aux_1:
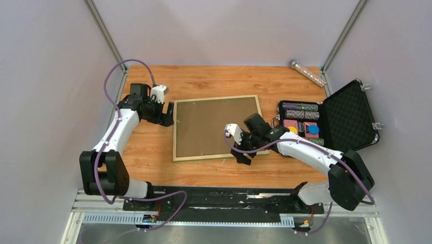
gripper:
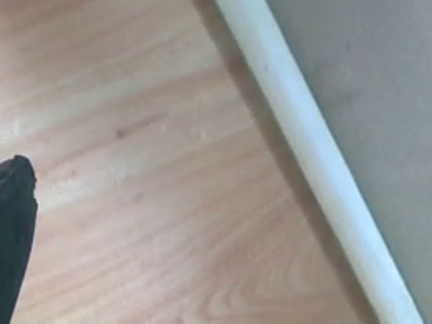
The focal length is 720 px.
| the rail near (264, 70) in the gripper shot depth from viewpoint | 10 inches. |
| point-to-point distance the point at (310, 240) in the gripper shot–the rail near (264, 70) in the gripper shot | 3 inches. |
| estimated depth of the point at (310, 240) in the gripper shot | 11 inches. |
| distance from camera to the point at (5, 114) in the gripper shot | 10 inches. |
